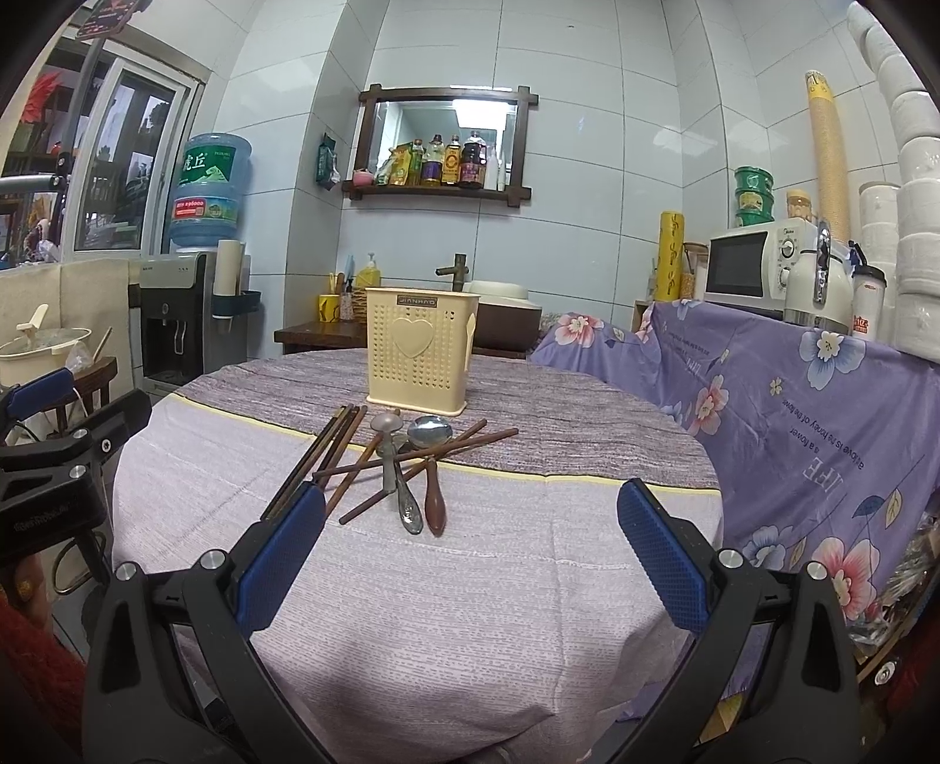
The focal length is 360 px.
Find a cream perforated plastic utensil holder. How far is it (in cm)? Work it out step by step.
Position in the image: (419, 329)
Opposite edges: (367, 344), (470, 356)
Apparent size = √((470 - 367)² + (356 - 344)²) = 104 px
True size ≈ 13.7 cm
Depth = focal length · true size / apparent size = 360 · 13.7 / 104 = 47.4 cm
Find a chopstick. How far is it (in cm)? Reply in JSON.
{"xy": [373, 499], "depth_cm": 26.4}
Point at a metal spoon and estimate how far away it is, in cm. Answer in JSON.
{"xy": [429, 431], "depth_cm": 36.0}
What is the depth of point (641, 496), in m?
0.094
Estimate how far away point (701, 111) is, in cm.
96.4
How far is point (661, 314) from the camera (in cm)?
113.5
